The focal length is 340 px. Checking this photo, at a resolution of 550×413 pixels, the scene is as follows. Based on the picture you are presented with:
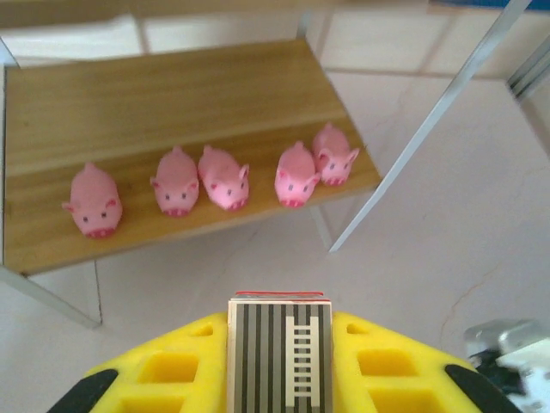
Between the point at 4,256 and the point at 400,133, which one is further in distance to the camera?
the point at 400,133

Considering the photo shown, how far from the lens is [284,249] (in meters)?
0.424

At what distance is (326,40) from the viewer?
549 millimetres

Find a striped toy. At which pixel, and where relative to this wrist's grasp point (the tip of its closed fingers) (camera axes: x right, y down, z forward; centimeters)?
(278, 370), offset (-0.1, 0.3, -1.5)

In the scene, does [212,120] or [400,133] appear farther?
[400,133]

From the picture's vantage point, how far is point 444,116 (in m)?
0.583

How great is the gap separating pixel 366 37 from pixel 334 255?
36.9 centimetres

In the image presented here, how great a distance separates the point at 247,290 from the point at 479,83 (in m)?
0.593

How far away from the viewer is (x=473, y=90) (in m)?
0.628

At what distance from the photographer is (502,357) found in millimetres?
168

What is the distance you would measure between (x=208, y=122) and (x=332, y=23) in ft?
1.125

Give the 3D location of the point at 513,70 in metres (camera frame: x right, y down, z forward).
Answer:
(0.461, -0.261, 0.647)

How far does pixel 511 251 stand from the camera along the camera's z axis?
47.0 centimetres

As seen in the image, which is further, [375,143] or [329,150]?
[375,143]

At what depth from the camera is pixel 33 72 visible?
298 mm

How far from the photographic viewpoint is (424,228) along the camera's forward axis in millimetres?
468

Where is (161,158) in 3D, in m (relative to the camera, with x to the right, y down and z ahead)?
(-0.093, -0.038, 0.273)

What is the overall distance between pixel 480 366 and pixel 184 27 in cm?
53.4
